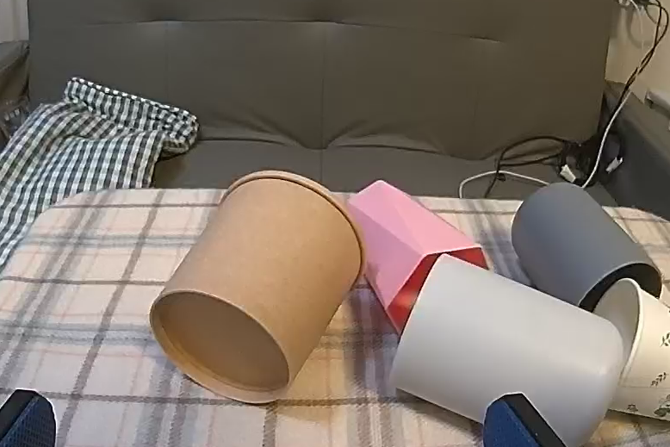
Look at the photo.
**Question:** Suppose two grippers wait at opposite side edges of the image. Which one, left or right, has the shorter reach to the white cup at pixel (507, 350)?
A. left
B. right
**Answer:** B. right

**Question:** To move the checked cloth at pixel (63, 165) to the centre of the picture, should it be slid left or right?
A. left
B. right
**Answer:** B. right

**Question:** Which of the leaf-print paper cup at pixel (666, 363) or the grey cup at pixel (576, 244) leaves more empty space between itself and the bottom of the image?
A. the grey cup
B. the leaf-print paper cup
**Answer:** A. the grey cup

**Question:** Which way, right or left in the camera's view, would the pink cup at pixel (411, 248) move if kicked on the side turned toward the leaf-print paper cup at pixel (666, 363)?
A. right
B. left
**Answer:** B. left

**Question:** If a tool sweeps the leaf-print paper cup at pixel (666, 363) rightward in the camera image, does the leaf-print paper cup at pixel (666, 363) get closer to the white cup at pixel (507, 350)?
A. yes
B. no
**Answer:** B. no

